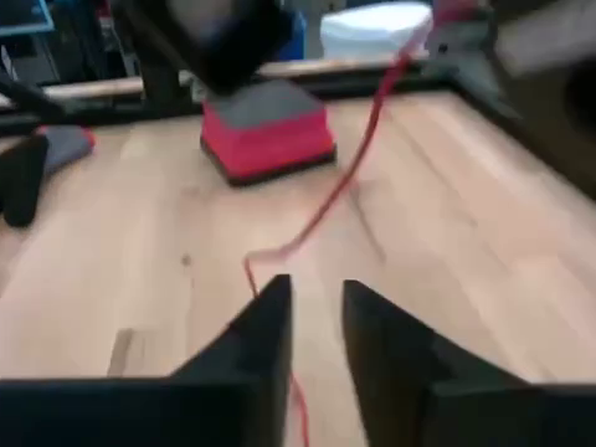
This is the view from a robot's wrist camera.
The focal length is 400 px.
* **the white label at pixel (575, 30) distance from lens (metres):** 0.072
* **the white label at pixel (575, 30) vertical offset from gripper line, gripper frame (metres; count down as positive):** -0.063
